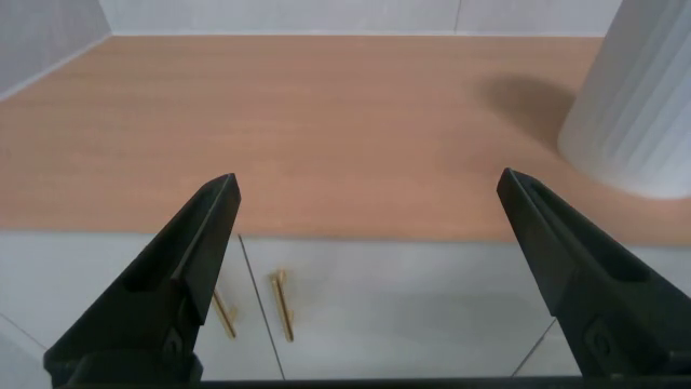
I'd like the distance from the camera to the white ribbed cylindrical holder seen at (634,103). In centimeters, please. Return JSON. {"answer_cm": 32.5}
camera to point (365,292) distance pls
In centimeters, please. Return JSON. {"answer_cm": 41.9}
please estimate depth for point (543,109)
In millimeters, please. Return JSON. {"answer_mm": 521}
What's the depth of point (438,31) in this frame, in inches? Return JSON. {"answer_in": 30.7}
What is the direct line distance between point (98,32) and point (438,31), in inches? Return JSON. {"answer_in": 29.8}
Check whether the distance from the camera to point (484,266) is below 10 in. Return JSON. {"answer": false}
